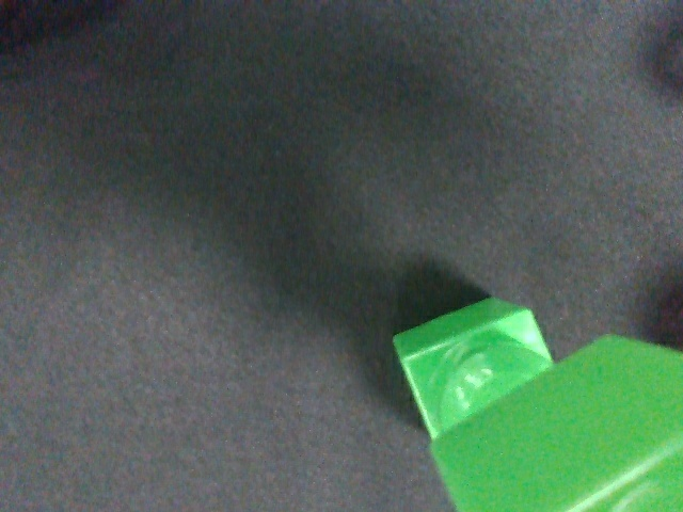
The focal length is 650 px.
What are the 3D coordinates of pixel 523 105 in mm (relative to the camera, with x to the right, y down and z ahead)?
(50, -42, 179)

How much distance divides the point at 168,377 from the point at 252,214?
0.167ft

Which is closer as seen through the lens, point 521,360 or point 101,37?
point 521,360

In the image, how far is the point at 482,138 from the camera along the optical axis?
0.18m

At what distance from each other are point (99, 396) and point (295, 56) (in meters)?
0.11

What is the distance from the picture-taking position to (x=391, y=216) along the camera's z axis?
7.09 inches

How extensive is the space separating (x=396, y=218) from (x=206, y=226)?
0.05 m

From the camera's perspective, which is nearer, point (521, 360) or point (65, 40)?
point (521, 360)

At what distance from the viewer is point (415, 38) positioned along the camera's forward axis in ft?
0.59

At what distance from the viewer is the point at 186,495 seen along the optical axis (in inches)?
7.13

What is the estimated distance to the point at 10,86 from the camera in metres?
0.18

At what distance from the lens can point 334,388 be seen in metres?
0.18

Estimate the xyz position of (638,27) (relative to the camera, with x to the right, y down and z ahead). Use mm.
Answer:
(80, -63, 178)

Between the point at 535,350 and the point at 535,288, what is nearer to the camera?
the point at 535,350

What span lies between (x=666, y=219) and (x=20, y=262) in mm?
178

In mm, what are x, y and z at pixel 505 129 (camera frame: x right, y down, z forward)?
(45, -35, 179)

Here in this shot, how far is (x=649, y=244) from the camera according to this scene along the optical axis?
0.584 ft

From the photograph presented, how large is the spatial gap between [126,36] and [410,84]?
80 millimetres

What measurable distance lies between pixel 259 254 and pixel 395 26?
0.07m

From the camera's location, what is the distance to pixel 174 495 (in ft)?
0.59

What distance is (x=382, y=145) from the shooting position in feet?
0.59
